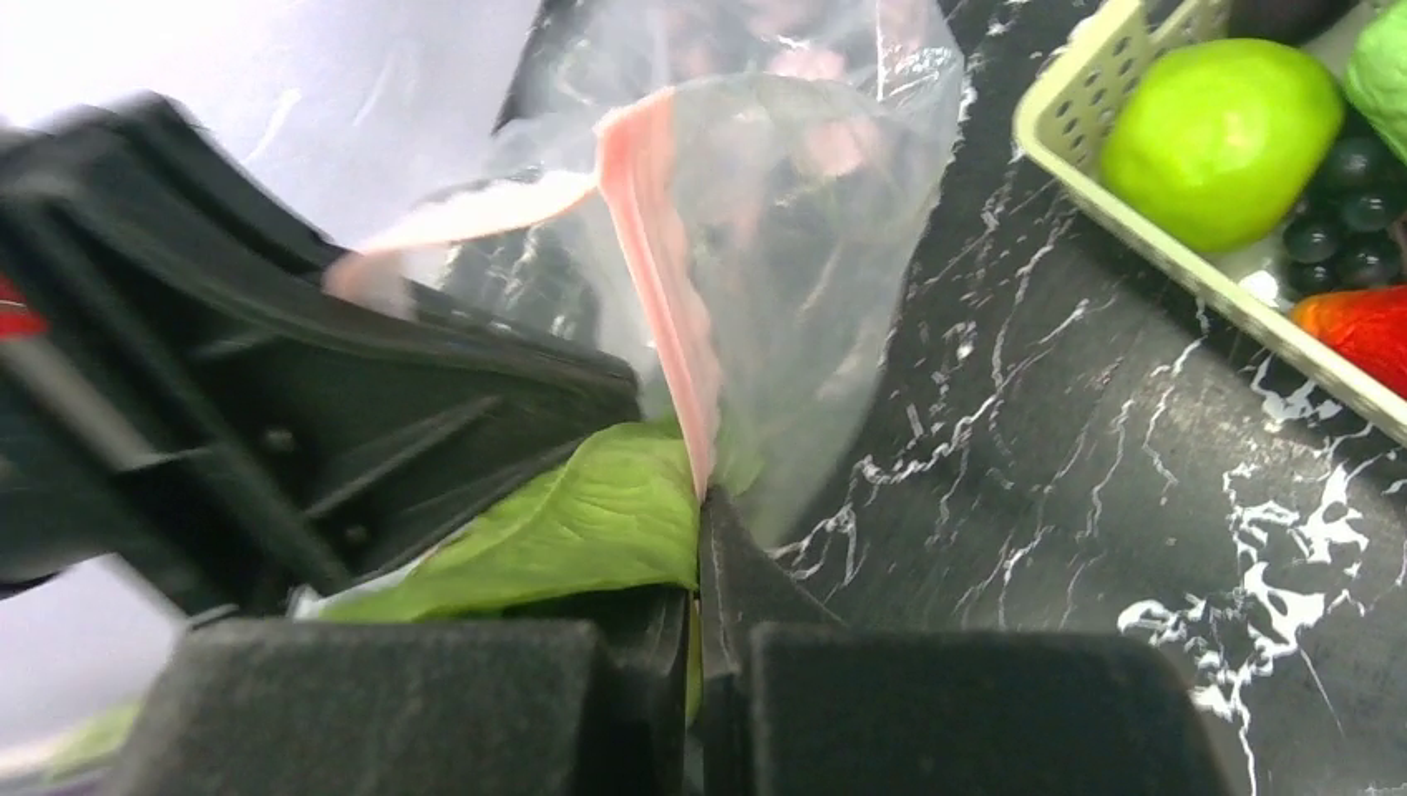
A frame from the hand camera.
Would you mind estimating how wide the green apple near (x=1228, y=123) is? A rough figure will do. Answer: around 7 centimetres
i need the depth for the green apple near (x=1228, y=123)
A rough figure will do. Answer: around 25 centimetres
